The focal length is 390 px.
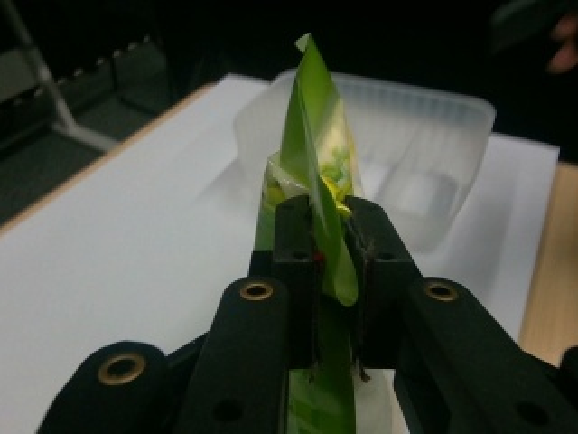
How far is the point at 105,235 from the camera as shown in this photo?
0.414 m

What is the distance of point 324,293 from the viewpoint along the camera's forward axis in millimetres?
84

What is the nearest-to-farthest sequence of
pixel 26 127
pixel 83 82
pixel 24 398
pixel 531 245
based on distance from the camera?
pixel 24 398, pixel 531 245, pixel 26 127, pixel 83 82

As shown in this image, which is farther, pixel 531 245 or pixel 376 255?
pixel 531 245

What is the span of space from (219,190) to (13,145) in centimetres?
174.4

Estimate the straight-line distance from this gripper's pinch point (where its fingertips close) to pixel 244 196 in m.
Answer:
0.338

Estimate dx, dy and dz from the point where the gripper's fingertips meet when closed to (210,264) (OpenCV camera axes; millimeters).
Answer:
(-86, 40, 265)

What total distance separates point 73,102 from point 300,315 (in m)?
2.270

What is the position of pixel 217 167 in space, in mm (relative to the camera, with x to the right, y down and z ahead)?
(-88, -62, 485)

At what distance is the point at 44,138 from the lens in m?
1.753

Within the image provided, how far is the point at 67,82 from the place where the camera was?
2.130m

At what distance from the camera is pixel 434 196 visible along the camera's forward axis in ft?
1.389

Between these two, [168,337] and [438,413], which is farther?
[168,337]

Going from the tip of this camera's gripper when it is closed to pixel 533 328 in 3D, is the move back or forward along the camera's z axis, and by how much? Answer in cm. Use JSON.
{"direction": "forward", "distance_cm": 21.1}

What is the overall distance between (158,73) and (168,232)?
199.2 centimetres

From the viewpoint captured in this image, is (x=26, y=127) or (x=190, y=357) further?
(x=26, y=127)

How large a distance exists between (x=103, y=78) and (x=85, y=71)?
0.144 metres

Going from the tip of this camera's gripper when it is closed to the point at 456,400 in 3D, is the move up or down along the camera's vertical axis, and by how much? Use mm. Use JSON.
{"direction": "down", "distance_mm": 18}

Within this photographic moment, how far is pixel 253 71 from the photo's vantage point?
132.0 centimetres

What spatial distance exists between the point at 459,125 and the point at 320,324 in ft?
1.235

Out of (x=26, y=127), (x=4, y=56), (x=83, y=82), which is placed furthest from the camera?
(x=83, y=82)

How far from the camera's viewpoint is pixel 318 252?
0.085m

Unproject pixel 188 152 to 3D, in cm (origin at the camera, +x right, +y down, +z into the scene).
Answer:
(-13.1, -8.4, 51.2)

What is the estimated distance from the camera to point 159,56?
2.273 m

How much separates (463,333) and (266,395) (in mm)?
32

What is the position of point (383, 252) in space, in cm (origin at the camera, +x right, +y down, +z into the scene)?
(1.9, 0.7, 7.8)

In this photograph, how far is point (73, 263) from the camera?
39.0cm
